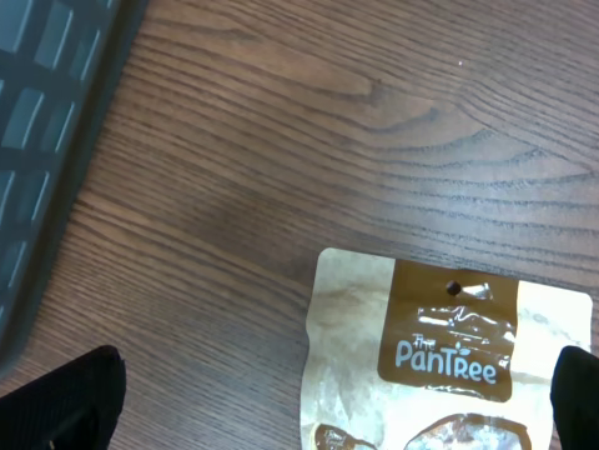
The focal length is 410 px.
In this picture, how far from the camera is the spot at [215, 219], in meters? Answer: About 0.245 m
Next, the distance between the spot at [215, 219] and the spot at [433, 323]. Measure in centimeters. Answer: About 13.8 cm
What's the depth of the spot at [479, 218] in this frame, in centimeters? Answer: About 22.2 cm
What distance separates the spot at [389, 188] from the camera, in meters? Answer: About 0.229 m
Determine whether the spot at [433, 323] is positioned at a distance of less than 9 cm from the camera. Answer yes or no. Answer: No
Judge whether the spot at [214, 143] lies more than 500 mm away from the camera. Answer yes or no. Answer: No
